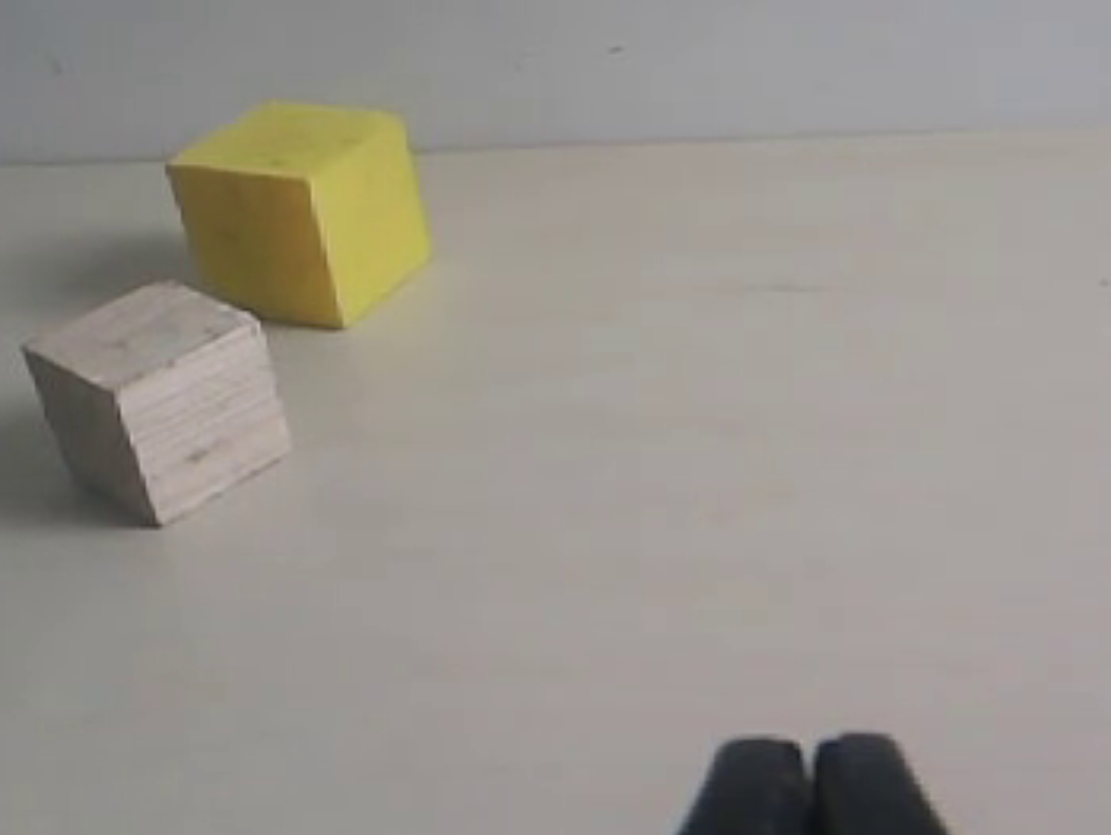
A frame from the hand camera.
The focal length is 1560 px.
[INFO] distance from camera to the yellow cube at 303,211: 54.5 cm
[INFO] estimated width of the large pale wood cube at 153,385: 7.0 cm
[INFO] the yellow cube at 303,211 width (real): 8.3 cm
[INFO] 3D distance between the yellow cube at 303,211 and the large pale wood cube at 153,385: 11.0 cm
